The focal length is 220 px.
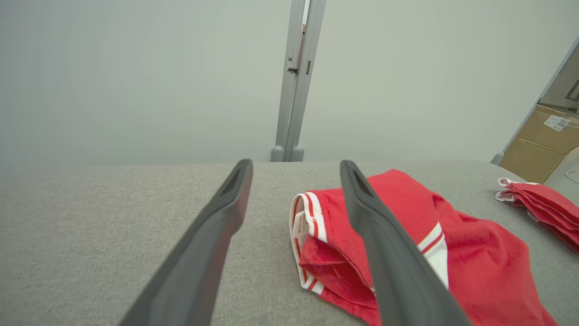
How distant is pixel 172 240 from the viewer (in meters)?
0.231

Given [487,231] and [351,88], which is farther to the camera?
[351,88]

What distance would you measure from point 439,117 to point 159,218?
0.894 m

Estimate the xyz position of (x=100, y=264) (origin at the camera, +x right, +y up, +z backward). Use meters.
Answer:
(-0.178, -0.104, -0.200)

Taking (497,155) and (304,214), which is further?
(497,155)

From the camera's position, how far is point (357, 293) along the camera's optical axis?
0.191m

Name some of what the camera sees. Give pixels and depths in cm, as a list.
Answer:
- garment (479,267): 21.6 cm

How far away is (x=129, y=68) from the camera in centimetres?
50.3

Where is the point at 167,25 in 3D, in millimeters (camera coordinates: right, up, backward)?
(-266, 286, -474)

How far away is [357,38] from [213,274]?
644mm

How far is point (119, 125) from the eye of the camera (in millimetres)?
567

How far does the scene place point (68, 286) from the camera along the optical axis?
18.0 centimetres

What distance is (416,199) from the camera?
212 millimetres

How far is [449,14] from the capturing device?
585 millimetres

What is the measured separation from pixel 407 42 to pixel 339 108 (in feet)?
0.837

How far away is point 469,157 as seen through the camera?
3.064 feet

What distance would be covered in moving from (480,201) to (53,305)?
22.44 inches

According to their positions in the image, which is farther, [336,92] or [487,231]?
[336,92]
